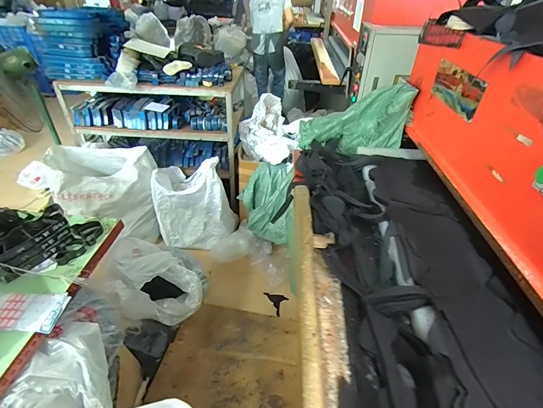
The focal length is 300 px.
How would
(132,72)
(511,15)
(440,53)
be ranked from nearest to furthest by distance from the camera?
(511,15)
(440,53)
(132,72)

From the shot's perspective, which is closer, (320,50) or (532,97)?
(532,97)

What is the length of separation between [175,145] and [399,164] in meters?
1.73

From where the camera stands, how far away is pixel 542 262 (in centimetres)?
55.3

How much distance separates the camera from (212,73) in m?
1.89

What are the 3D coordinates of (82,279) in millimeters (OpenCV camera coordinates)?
(-624, 249, 1004)

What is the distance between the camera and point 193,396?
4.183 feet

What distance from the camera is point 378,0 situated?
5.255 ft

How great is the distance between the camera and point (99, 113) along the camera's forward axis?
1965 millimetres

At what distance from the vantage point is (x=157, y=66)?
5.930 ft

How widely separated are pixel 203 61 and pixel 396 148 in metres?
1.37

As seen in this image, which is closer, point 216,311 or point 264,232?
point 216,311

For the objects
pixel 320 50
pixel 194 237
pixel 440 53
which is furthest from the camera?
pixel 320 50

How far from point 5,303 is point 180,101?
1611mm

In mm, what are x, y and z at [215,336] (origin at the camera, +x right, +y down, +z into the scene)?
(-275, 654, 1504)

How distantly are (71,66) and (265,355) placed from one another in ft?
6.39

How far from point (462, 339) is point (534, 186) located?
31.9cm

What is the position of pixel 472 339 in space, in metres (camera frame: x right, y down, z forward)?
(0.355, 0.238, 0.536)

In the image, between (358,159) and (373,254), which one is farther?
(358,159)

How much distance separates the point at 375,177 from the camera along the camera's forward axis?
94.4 cm

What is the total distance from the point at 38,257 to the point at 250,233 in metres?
1.24

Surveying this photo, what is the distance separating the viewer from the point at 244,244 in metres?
2.01

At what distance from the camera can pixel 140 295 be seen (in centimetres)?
139.5
